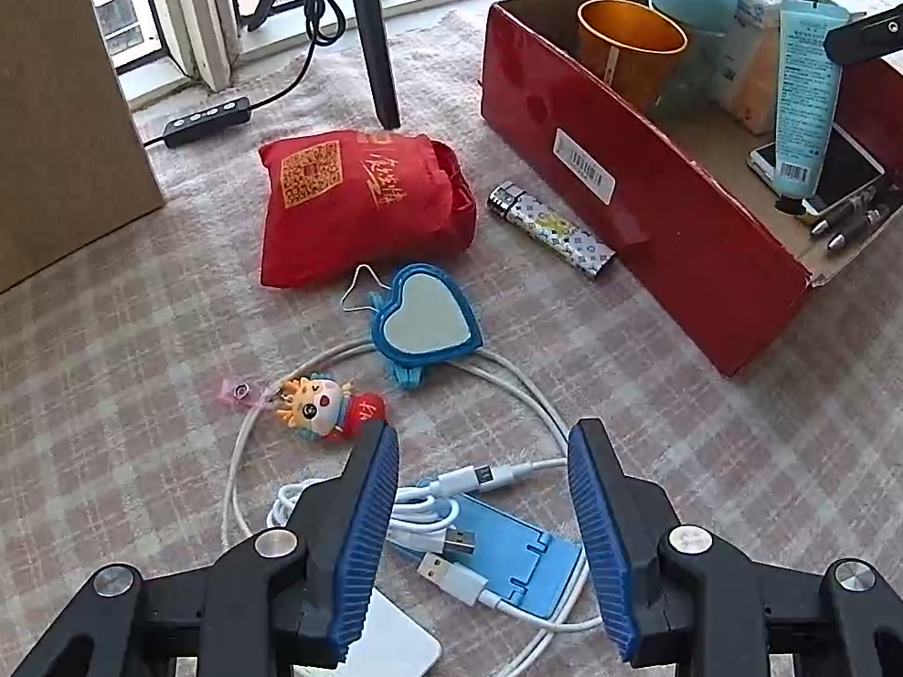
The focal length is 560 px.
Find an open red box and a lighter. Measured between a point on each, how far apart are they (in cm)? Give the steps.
Open red box: pixel (640, 207), depth ≈ 28.3 cm
Lighter: pixel (553, 232), depth ≈ 31.8 cm
Difference across the image ≈ 4.3 cm
Depth difference = 31.8 - 28.3 = 3.5 cm
Distance = sqrt(difference across the image^2 + depth difference^2) = sqrt(4.3^2 + 3.5^2) = 5.5 cm
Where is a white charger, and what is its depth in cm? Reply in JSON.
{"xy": [384, 664], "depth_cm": 17.4}
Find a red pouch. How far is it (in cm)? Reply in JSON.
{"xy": [356, 198], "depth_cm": 28.1}
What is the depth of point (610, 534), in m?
0.081
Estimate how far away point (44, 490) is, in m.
0.212
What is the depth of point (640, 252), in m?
0.302
